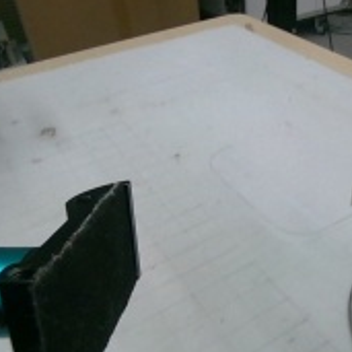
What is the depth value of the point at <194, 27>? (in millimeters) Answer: That's 786mm.
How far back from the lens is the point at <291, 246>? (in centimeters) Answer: Depth: 31.5cm.
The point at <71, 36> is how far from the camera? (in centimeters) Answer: That's 195.6cm.
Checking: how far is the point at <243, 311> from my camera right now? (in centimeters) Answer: 27.6cm.
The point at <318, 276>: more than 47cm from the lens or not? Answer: No
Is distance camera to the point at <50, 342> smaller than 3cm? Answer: No
